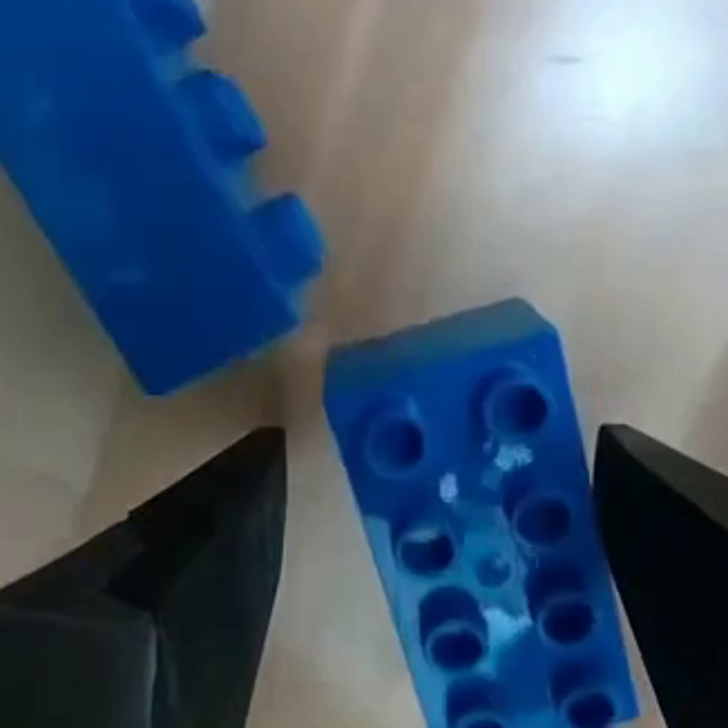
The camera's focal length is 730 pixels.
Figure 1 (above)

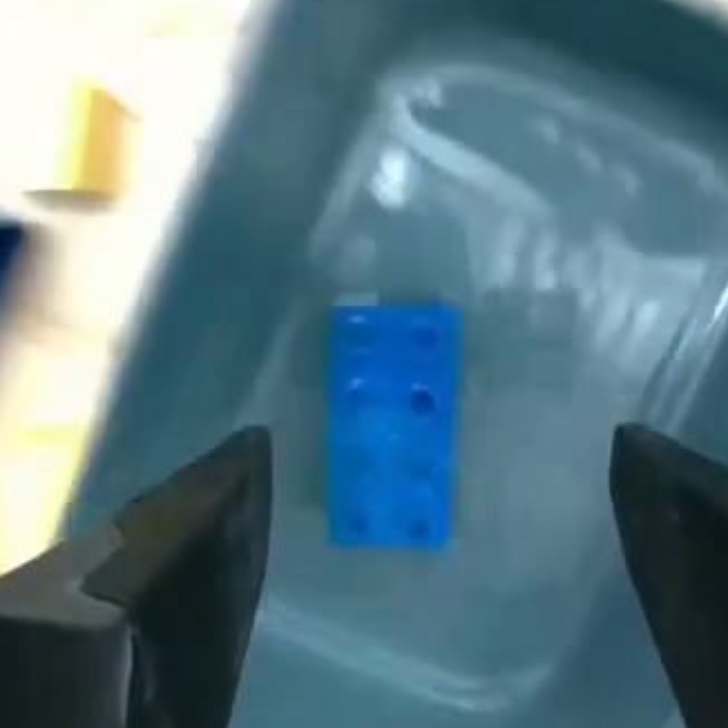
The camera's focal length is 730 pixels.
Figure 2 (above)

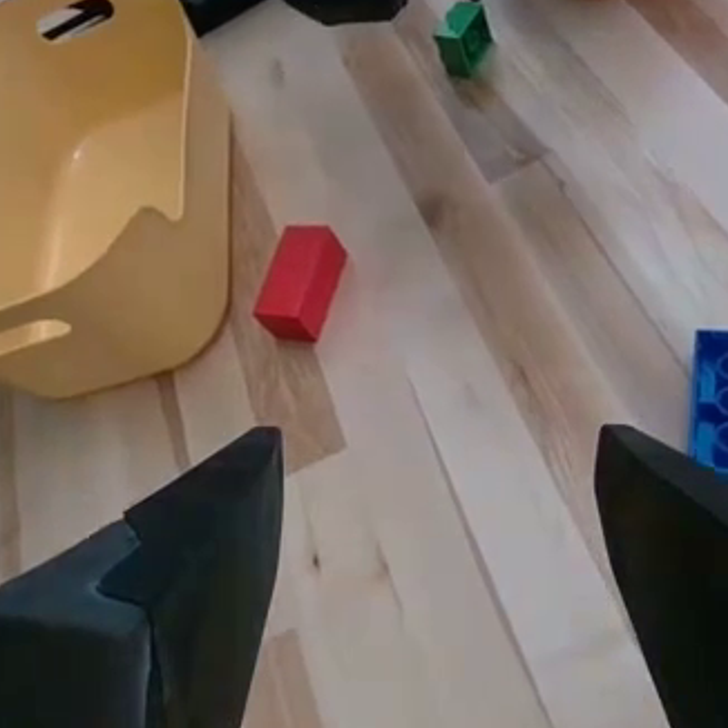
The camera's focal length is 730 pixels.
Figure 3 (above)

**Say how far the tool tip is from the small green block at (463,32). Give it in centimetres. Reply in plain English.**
The straight-line distance between the gripper tips and the small green block at (463,32) is 40.5 centimetres.

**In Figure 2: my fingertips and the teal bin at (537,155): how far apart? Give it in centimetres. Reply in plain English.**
Distance from the claw tips to the teal bin at (537,155) is estimated at 11.7 centimetres.

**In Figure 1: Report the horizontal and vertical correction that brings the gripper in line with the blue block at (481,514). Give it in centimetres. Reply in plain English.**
The sideways and vertical offset from the gripper's axis to the blue block at (481,514) is 0.5 centimetres right and 0.3 centimetres down.

